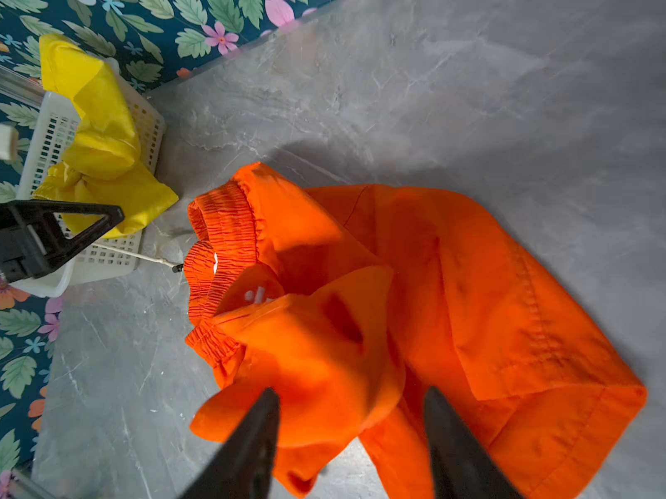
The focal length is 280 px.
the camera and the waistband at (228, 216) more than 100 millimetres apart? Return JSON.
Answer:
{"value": true}
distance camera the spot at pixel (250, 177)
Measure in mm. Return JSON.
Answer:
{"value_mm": 284}
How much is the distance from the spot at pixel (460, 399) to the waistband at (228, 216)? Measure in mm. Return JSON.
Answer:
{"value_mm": 266}
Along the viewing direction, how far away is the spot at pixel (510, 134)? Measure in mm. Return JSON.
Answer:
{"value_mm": 253}
